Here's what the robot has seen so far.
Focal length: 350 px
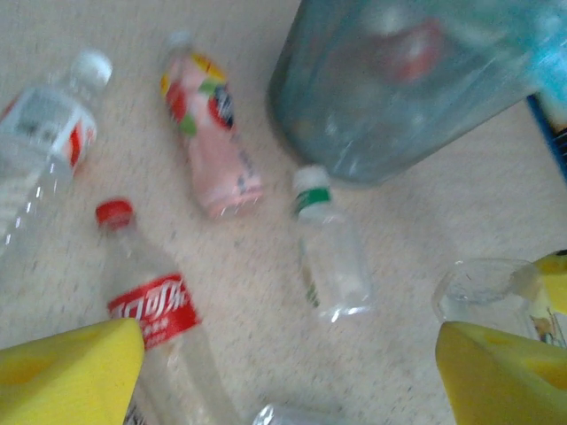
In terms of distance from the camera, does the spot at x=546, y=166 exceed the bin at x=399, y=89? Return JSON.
{"result": true}
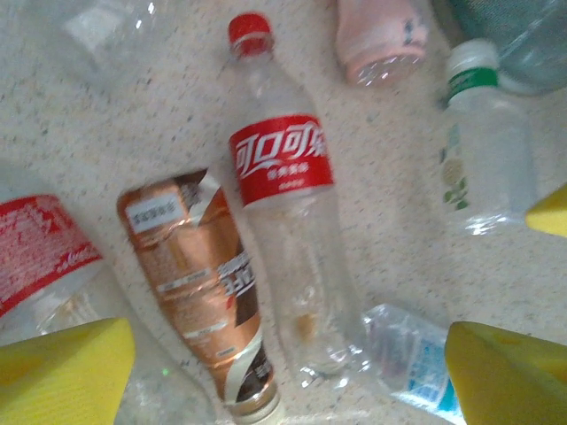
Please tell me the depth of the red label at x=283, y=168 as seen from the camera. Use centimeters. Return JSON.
{"result_cm": 20.0}
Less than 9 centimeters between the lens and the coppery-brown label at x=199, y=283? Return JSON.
{"result": false}
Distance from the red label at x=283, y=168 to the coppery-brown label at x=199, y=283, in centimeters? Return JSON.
{"result_cm": 7.9}
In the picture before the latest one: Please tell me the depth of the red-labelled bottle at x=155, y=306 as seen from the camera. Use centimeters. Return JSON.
{"result_cm": 25.5}
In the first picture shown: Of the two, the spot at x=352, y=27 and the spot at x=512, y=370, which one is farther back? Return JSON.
{"result": "spot at x=352, y=27"}
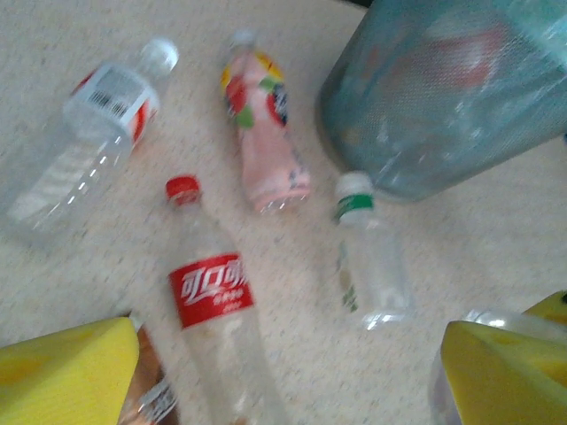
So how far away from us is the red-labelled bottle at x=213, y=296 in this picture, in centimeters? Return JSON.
{"result_cm": 25.6}
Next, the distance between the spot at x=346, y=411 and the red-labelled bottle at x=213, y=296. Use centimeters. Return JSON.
{"result_cm": 18.1}
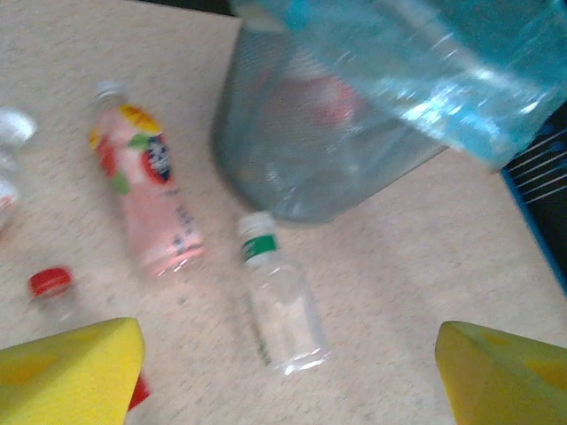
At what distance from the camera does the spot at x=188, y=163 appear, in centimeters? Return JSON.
{"result_cm": 40.9}
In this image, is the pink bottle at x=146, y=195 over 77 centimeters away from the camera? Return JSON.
{"result": false}
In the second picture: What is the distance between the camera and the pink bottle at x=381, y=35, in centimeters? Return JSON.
{"result_cm": 24.6}
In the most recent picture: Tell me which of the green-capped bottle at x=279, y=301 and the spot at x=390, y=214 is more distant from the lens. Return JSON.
{"result": "spot at x=390, y=214"}
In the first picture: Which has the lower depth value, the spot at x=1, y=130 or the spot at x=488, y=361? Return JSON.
{"result": "spot at x=488, y=361"}
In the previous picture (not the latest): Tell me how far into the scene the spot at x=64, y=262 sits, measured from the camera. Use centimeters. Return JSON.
{"result_cm": 28.2}
